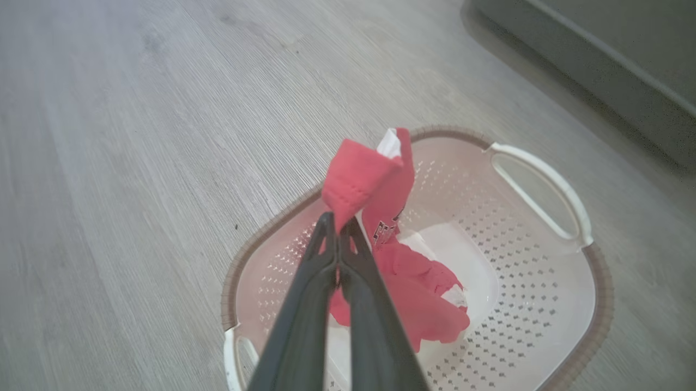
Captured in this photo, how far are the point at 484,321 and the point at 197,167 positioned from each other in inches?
19.17

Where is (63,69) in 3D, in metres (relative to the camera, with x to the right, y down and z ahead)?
(-0.637, -0.281, 0.544)

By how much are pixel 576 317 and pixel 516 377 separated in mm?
71

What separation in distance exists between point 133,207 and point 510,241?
0.559 m

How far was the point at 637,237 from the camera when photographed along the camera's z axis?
1.209 feet

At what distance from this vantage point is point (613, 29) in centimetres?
30.4

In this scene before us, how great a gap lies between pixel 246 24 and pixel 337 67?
0.785ft

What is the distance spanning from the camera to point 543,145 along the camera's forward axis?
0.421 metres

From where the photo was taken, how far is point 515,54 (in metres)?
0.477

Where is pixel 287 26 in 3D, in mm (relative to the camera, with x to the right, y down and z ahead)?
(-127, -353, 538)

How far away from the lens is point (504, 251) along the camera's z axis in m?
0.320

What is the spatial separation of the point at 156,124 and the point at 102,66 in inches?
9.28

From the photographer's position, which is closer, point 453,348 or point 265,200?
point 453,348

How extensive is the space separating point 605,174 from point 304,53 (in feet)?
1.829

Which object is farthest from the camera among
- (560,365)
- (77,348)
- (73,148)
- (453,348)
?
(73,148)

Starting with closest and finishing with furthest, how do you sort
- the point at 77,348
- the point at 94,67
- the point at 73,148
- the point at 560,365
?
the point at 560,365, the point at 77,348, the point at 73,148, the point at 94,67

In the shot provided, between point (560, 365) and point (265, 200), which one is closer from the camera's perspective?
point (560, 365)

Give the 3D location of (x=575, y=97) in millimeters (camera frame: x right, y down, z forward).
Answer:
(391, -168, 440)

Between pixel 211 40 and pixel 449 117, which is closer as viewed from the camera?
pixel 449 117

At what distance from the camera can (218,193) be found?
0.430 m

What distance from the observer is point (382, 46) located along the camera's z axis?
0.506 metres

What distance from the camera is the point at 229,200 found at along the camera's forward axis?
426 mm

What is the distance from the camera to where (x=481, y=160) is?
269 mm
